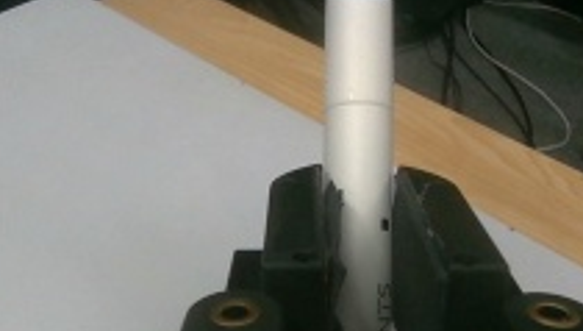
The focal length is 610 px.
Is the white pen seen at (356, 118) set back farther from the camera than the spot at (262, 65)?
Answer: No.
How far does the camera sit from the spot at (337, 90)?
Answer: 0.100 m.
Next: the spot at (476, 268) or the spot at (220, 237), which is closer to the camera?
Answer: The spot at (476, 268).
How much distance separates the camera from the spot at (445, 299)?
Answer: 0.074 m.
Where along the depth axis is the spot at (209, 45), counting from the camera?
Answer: 0.479 m.
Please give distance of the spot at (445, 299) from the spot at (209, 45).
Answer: 0.428 m.
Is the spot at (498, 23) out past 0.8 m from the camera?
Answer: Yes.
